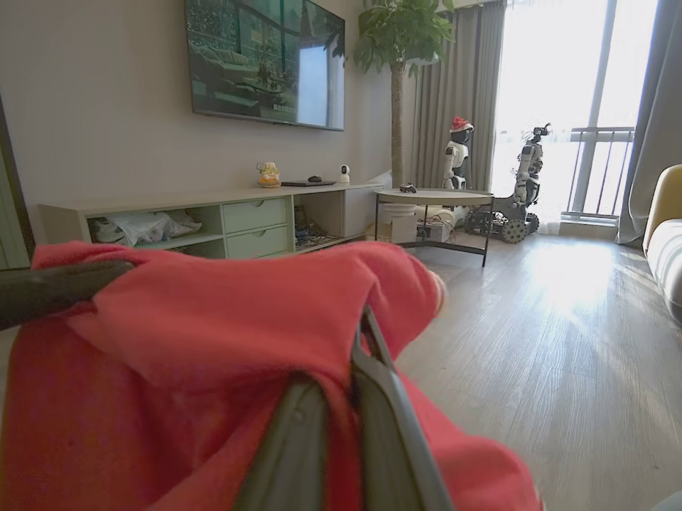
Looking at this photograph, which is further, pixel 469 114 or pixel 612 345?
pixel 469 114

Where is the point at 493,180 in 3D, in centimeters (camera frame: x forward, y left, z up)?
(351.5, -151.4, 73.9)

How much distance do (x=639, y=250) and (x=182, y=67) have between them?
3399 millimetres

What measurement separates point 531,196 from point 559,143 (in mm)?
716

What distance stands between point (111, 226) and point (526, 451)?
1.560 m

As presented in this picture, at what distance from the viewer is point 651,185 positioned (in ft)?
8.876

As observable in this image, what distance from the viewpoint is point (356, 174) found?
9.633ft

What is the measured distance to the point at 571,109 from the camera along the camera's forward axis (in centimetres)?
321.5

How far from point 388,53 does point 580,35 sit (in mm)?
1867

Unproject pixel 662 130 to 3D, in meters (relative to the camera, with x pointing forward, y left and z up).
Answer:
(2.666, -2.481, 0.963)

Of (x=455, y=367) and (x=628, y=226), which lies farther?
(x=628, y=226)

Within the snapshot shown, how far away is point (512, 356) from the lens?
123.2 centimetres

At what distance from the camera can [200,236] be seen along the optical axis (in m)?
1.610

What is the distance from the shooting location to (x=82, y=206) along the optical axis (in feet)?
4.323

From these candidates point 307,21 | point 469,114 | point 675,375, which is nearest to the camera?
point 675,375

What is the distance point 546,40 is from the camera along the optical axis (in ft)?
10.477

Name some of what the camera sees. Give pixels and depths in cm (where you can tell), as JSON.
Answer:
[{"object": "round table", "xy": [432, 194], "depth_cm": 231.9}, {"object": "TV cabinet", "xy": [222, 221], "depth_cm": 164.8}, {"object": "cloth", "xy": [207, 333]}]

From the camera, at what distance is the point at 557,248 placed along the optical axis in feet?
9.258
